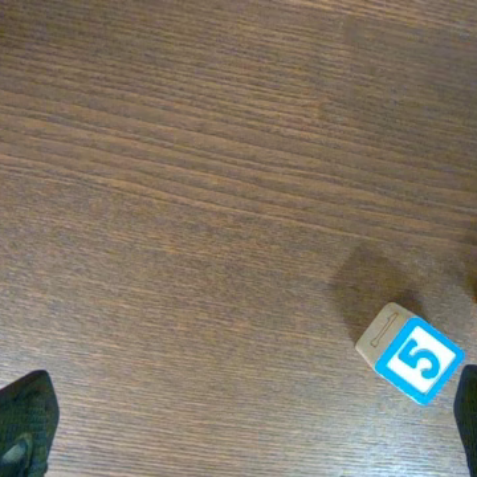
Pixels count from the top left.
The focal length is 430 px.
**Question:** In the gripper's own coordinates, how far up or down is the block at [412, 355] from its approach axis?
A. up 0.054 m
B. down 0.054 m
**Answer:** B. down 0.054 m

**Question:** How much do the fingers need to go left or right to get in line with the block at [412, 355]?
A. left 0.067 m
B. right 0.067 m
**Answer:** B. right 0.067 m

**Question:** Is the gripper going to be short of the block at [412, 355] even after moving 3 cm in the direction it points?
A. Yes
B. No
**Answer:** A. Yes

